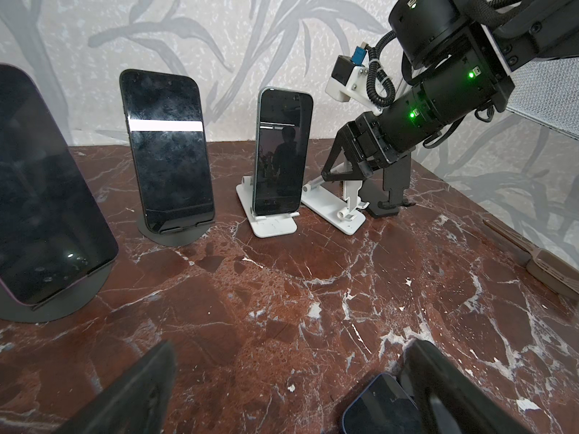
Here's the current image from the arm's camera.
Q1. Checking: how far is the teal phone at (x=282, y=149) from my camera right now, in millimetres? Roughly is fine. Format: JSON
A1. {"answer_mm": 301}

Q2. Distance of the white phone stand at (x=273, y=225) from the lens, in millimetres? Roughly is fine. Format: JSON
A2. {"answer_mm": 345}

Q3. Give me the direct distance from the spot at (x=155, y=92) to the spot at (x=365, y=169). Give it in millimetres. Roughly is fine. Format: JSON
A3. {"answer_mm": 242}

Q4. Measure how far the white phone stand at (x=273, y=225) and the teal phone at (x=282, y=149) are from each other. Give it in millimetres. Roughly is fine. Format: JSON
A4. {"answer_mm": 101}

